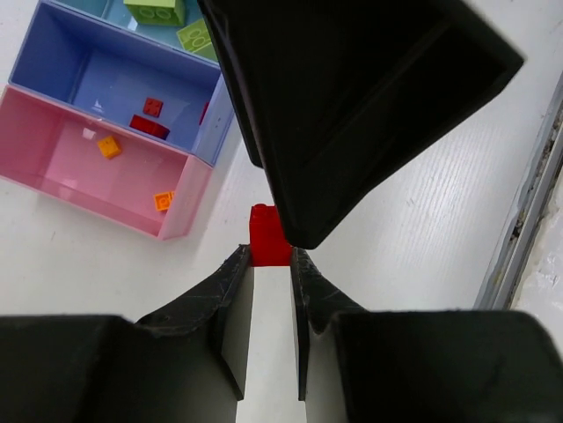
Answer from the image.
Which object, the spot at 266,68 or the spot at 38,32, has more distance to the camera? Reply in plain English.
My answer is the spot at 38,32.

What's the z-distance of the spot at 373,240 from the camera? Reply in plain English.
Maybe 34.4 centimetres.

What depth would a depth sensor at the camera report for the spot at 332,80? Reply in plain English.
8.3 centimetres or so.

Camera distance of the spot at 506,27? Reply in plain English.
About 34.4 centimetres from the camera.

